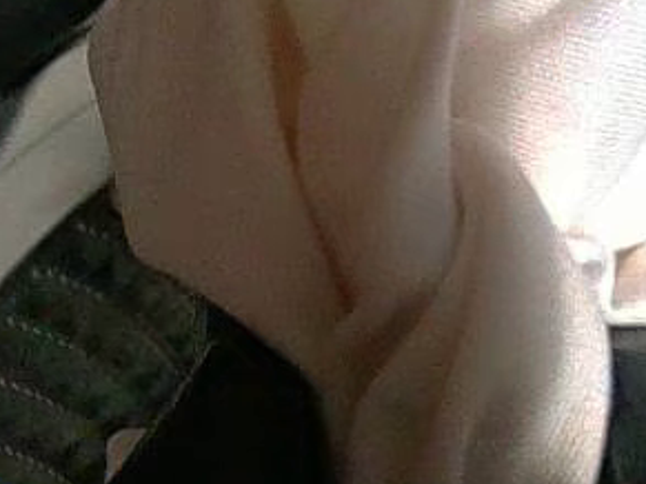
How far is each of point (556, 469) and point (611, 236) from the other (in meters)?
0.027

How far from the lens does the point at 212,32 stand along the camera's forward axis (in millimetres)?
90

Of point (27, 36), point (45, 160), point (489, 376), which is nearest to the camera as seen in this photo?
point (489, 376)

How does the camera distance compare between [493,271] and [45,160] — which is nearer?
[493,271]

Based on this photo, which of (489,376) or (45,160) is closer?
(489,376)

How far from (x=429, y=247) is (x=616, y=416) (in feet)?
0.062

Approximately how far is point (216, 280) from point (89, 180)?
16.12 inches

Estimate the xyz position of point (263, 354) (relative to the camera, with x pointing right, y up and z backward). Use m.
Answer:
(-0.005, -0.010, -0.076)

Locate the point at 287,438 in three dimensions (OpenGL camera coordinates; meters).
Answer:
(-0.003, -0.015, -0.069)

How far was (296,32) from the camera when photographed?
8.3cm

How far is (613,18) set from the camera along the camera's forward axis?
0.074m

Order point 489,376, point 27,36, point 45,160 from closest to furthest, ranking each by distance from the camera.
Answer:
1. point 489,376
2. point 27,36
3. point 45,160

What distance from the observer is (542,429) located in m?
0.062

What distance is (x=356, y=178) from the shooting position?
0.072 m

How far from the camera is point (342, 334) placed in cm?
7.1

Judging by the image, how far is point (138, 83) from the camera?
0.320 ft

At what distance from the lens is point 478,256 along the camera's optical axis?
0.065m

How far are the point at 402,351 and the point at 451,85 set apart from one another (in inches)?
0.87

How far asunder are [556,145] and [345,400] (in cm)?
2.7

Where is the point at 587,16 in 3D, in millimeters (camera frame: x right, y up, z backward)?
(22, 19, -74)

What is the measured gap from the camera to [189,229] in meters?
0.086
